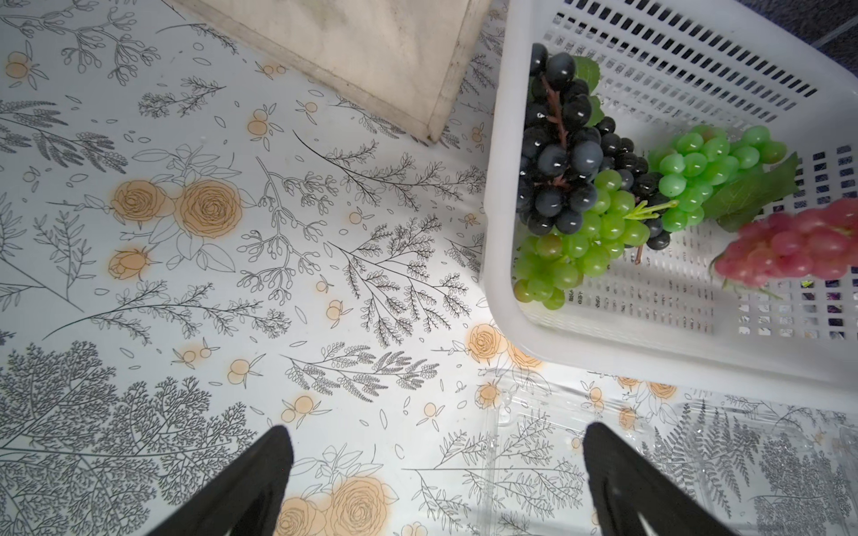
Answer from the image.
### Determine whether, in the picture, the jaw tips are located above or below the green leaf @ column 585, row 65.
below

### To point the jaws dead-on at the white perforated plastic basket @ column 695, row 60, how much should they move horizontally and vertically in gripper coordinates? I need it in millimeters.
right: 220 mm and up: 118 mm

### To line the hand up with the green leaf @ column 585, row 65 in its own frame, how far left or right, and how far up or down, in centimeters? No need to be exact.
right: 12 cm and up: 11 cm

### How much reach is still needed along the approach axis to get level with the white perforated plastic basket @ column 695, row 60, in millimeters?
approximately 236 mm

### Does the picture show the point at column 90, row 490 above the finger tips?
no

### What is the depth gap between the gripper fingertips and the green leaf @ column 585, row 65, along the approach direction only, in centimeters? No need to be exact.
approximately 21 cm

